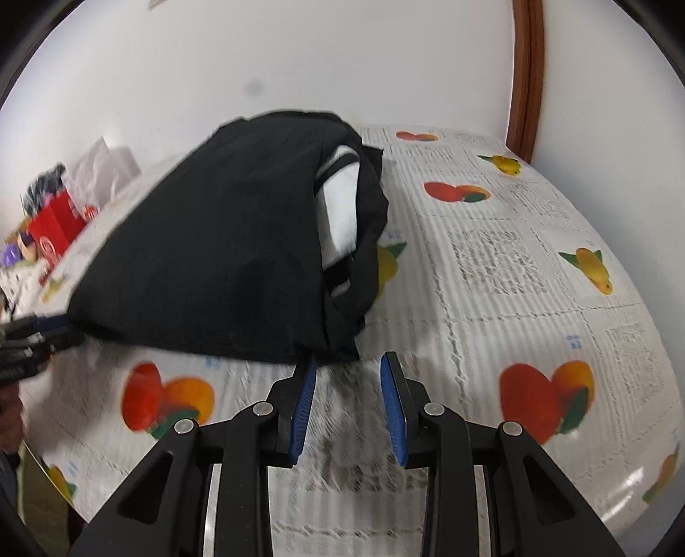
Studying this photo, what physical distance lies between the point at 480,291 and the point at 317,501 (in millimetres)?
165

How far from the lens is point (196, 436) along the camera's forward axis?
2.43 inches

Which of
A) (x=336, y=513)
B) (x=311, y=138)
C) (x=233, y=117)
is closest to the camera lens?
(x=336, y=513)

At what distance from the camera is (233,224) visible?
0.160m

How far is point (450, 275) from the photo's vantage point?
183 mm

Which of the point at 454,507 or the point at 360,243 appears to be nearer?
the point at 454,507

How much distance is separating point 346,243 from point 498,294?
0.114 m

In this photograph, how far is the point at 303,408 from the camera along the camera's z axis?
8.8 cm

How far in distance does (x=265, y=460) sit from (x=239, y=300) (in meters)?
0.092

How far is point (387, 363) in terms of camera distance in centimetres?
11.0

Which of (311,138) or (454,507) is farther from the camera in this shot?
(311,138)

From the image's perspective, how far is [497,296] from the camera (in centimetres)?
16.7

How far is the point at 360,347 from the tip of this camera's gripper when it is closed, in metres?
0.021

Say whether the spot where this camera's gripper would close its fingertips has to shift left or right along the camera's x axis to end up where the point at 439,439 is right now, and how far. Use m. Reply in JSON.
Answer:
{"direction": "right", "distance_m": 0.025}

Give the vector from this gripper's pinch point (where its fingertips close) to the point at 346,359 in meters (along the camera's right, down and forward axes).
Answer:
(-0.002, 0.000, 0.012)

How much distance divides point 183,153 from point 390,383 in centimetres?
69.2

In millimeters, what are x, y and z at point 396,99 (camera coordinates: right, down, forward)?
(105, -414, 452)

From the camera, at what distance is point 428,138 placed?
0.411m

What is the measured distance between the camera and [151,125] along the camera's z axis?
0.437 meters

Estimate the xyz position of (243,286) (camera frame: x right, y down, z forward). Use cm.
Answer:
(-5.7, -0.3, 13.7)

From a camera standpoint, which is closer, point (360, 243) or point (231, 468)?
point (231, 468)

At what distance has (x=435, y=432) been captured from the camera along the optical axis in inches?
2.76

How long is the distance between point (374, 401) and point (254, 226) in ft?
0.413

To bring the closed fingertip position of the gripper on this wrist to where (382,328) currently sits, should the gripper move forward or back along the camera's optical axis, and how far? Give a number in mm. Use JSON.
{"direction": "forward", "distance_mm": 27}

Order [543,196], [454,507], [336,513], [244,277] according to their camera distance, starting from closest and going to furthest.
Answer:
[454,507]
[336,513]
[244,277]
[543,196]

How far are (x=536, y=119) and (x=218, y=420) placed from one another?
694mm

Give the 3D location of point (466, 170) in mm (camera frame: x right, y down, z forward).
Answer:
(163, -166, 309)
